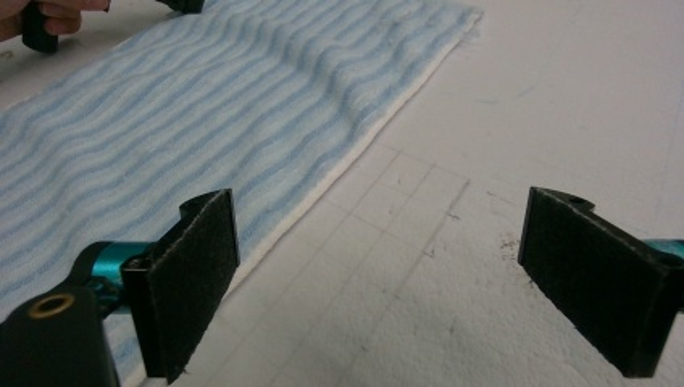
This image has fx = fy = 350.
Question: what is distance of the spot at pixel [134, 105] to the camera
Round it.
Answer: 10 inches.

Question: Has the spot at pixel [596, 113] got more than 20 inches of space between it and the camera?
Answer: No.

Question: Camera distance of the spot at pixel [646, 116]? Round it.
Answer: 7 inches.

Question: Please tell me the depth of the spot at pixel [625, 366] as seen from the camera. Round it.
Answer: 3 inches.

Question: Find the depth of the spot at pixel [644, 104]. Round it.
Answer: 8 inches.

